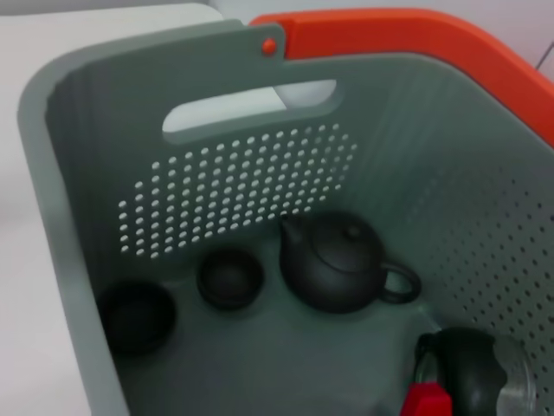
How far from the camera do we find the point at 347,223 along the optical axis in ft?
1.186

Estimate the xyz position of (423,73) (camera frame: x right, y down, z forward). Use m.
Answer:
(0.085, -0.083, 0.320)

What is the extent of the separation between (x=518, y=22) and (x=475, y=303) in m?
0.178

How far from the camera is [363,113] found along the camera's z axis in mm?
338

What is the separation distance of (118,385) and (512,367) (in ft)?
0.748

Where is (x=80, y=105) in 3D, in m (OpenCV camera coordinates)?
(-0.089, -0.046, 0.233)

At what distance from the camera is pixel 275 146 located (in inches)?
12.72

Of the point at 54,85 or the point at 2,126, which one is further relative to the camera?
the point at 2,126

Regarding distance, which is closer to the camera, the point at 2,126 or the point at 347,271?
the point at 347,271

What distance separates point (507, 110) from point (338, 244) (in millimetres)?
130

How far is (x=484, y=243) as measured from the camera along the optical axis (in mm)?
333

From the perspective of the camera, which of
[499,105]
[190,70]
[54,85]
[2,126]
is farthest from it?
[2,126]

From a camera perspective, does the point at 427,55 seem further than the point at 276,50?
Yes

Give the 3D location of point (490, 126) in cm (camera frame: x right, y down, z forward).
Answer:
(12.0, -4.8, 30.7)

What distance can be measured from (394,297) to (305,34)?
0.663ft

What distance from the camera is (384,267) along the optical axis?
14.21 inches

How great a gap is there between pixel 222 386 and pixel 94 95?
0.191 meters

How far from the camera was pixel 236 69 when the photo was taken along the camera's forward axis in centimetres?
26.6

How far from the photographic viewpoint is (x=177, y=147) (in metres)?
0.284

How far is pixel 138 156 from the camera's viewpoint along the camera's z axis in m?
0.275

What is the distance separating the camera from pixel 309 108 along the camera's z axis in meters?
0.320

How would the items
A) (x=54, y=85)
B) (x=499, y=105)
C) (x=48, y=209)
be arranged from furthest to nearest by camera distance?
(x=499, y=105) → (x=54, y=85) → (x=48, y=209)

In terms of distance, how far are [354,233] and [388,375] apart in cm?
9.8
